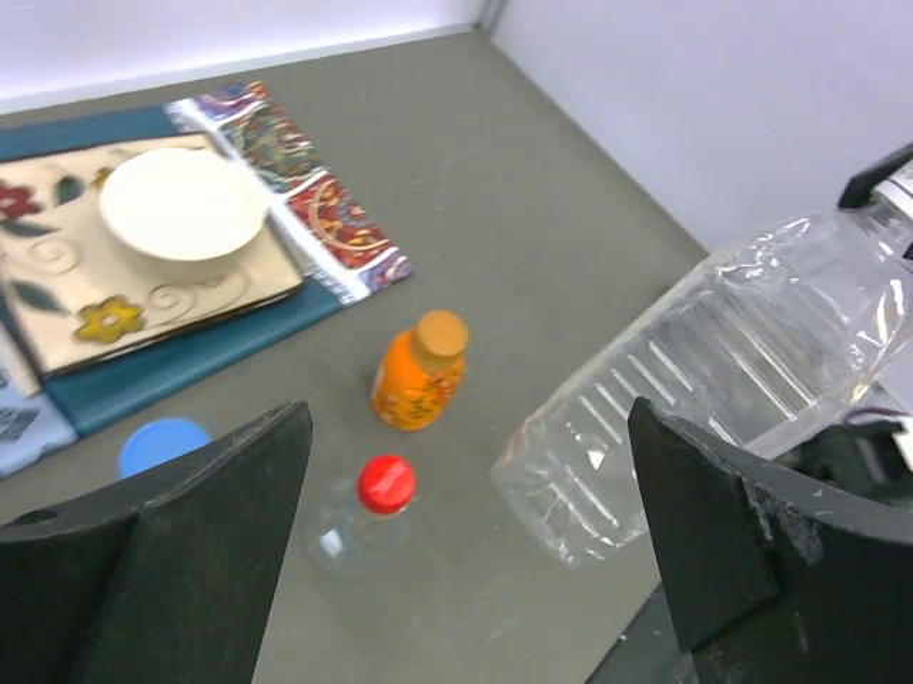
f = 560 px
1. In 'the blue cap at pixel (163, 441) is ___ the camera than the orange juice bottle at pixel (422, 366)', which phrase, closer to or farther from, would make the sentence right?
closer to
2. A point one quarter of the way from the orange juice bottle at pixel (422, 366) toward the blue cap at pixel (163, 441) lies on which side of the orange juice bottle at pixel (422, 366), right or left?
left
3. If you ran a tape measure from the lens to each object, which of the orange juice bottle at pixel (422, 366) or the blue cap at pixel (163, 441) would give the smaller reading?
the blue cap
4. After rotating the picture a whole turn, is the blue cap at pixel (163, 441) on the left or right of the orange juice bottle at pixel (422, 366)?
left
